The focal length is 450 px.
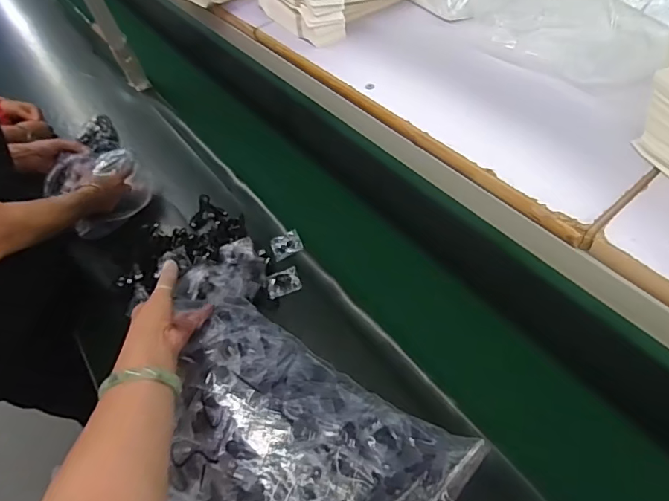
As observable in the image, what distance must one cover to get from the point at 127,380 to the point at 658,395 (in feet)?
2.315

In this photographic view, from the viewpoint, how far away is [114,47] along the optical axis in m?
1.241

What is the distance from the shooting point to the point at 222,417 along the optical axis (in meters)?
0.535

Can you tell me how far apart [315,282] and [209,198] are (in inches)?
12.52

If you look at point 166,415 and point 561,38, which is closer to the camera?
point 561,38

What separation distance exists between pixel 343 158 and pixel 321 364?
1.665ft

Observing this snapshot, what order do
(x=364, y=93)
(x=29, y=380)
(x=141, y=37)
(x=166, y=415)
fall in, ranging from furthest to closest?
(x=141, y=37), (x=29, y=380), (x=166, y=415), (x=364, y=93)

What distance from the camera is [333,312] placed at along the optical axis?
740 mm

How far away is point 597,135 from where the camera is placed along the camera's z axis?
1.015 ft

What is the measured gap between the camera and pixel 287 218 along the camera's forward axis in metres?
0.890

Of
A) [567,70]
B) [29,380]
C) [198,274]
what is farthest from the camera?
[29,380]

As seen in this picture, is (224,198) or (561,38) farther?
(224,198)

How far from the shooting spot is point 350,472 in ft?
1.625

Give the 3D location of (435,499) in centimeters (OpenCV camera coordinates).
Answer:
(11.6, 27.4, 52.3)

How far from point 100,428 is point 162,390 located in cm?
6.1

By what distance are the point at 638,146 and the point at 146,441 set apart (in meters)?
0.437

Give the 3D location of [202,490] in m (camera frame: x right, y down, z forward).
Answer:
(-0.129, 0.239, 0.504)

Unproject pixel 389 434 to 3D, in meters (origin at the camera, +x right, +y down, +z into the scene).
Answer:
(0.064, 0.202, 0.520)

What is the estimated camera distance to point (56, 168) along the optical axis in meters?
0.957

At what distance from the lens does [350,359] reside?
0.687 metres

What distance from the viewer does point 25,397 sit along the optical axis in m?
0.900

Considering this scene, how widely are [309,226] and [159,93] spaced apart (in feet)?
2.343

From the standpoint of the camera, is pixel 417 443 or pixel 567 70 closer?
pixel 567 70
